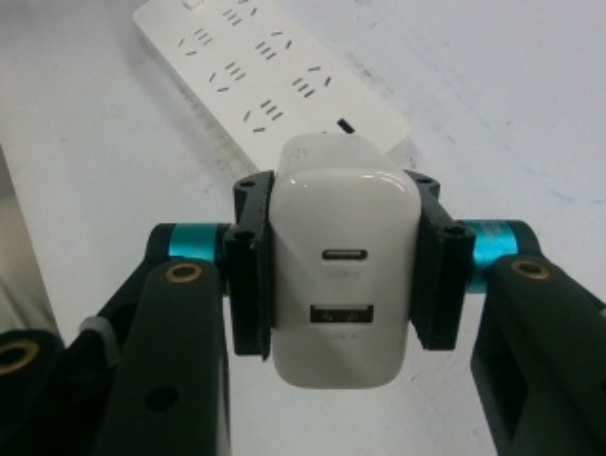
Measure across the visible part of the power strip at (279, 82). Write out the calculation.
Physical span ≈ 8.7 cm
Endpoints: (228, 134), (319, 43)
Span in pixels = √((319 − 228)² + (134 − 43)²) = 129 px
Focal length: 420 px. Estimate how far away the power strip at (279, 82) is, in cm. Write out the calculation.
Distance from the camera = focal length × physical span / span in pixels = 420 × 8.7 / 129 = 28.3 cm
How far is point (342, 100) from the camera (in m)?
0.26
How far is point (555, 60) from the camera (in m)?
0.28
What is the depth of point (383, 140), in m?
0.24
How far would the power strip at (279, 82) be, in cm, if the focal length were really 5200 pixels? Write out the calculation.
Distance from the camera = focal length × physical span / span in pixels = 5200 × 8.7 / 129 = 350.7 cm
